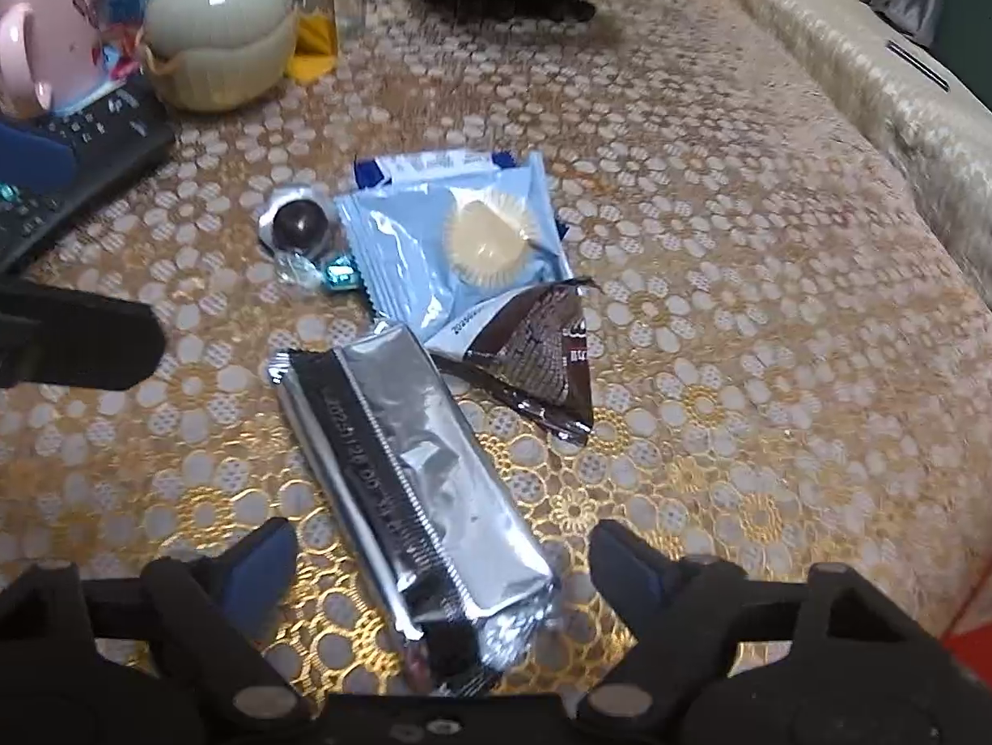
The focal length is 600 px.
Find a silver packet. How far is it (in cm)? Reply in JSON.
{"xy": [464, 584], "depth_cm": 15.0}
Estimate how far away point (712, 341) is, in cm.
23.6
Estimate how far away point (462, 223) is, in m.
0.211
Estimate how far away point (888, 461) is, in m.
0.213
